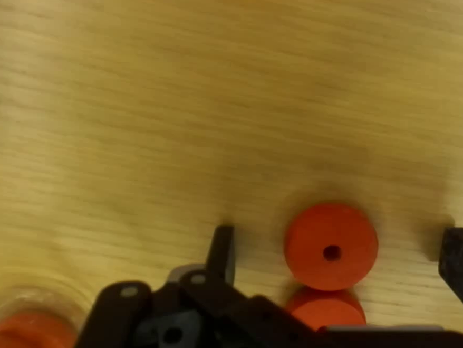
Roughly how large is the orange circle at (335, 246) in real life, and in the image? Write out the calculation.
True size ≈ 3.6 cm
Edges: (285, 246), (377, 246)
Size in the image = 377 - 285 = 92 px
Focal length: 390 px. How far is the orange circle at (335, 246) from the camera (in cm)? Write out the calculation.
Distance = focal length · true size / size in the image = 390 · 3.6 / 92 = 15.3 cm
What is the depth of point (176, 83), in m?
0.14
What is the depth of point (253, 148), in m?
0.14
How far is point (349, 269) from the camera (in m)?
0.15
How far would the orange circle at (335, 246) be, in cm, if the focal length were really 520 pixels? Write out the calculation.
Distance = focal length · true size / size in the image = 520 · 3.6 / 92 = 20.3 cm
